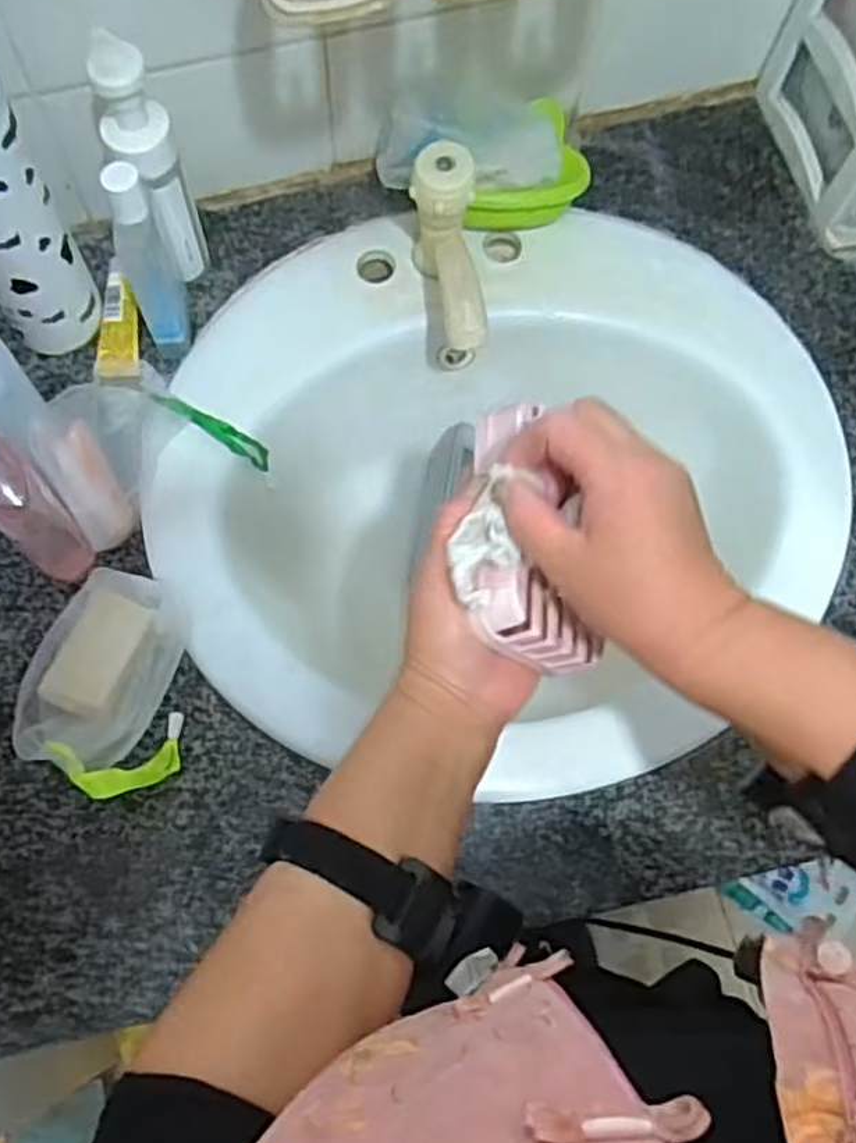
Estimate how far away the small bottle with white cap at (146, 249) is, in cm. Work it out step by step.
Edge pixels: (105, 165), (184, 355)
Physical size ~ 14.0 cm
Size in the image = sqrt((184 - 105)**2 + (355 - 165)**2) = 206 px
Focal length ~ 870 px
Depth = focal length * physical size / size in the image = 870 * 14.0 / 206 = 59.1 cm
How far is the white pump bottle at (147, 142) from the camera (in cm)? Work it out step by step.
Edge pixels: (101, 28), (186, 283)
Physical size ~ 18.2 cm
Size in the image = sqrt((186 - 101)**2 + (283 - 28)**2) = 269 px
Depth = focal length * physical size / size in the image = 870 * 18.2 / 269 = 58.9 cm
